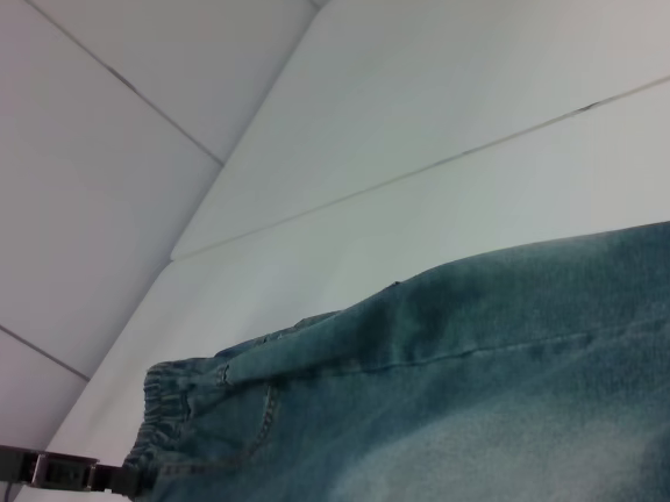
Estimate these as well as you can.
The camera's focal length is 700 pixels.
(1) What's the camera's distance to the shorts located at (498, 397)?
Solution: It's roughly 360 millimetres from the lens.
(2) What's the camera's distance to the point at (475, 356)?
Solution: It's roughly 391 millimetres from the lens.
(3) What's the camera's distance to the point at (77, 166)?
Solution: It's roughly 998 millimetres from the lens.
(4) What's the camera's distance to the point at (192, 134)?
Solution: It's roughly 1107 millimetres from the lens.
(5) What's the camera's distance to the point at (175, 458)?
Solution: It's roughly 536 millimetres from the lens.
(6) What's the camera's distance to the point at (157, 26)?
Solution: It's roughly 1101 millimetres from the lens.
